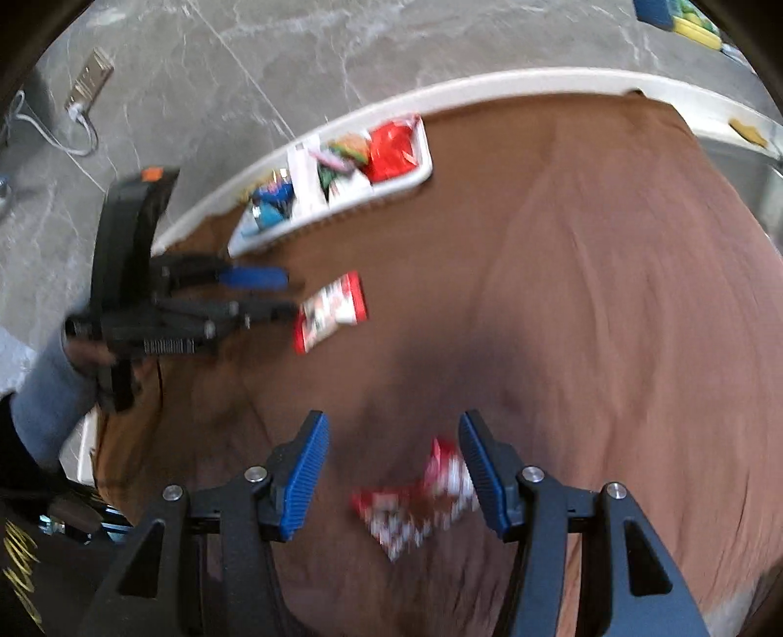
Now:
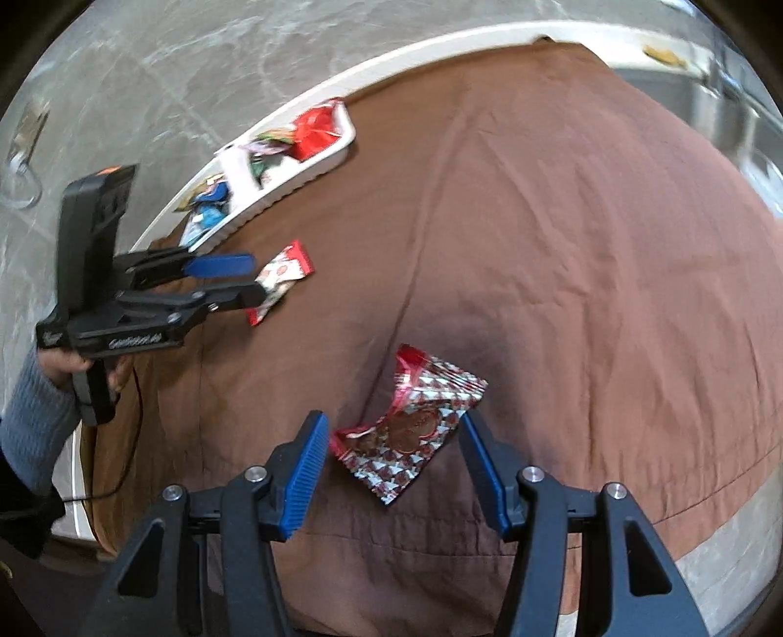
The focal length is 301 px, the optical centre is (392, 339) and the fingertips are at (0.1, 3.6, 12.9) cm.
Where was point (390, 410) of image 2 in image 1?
[415, 484]
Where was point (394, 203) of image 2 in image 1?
[461, 256]
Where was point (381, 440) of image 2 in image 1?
[400, 505]
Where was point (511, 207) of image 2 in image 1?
[575, 300]
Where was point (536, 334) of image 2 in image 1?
[561, 443]
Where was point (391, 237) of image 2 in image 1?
[451, 300]
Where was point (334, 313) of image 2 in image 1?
[380, 366]
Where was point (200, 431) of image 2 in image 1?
[223, 442]
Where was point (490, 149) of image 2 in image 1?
[567, 220]
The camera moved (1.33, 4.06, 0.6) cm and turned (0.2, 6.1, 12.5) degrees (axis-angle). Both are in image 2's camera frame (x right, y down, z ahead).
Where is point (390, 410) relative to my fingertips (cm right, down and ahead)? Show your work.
Match in image 1: (415, 484)
Lens distortion: too large to triangulate
Estimated depth ≈ 13.2 cm
Right of the camera = (x - centre x) * depth / focal length = (390 - 392) * 13.2 / 301 = -0.1 cm
Down from the camera = (y - centre y) * depth / focal length = (410 - 339) * 13.2 / 301 = 3.1 cm
From the fingertips = (right, down, depth) - fingertips = (-0.1, 3.1, 13.2) - (0.1, 3.6, 12.9) = (-0.2, -0.5, 0.3) cm
Between the fingers? yes
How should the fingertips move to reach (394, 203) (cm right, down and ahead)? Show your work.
Match in image 1: (461, 256)
Lens distortion: too large to triangulate
Estimated depth ≈ 22.6 cm
Right of the camera ≈ 0.1 cm
Down from the camera ≈ -11.0 cm
From the fingertips = (right, down, depth) - fingertips = (0.1, -11.0, 22.6) - (0.1, 3.6, 12.9) = (0.0, -14.6, 9.7) cm
Between the fingers? no
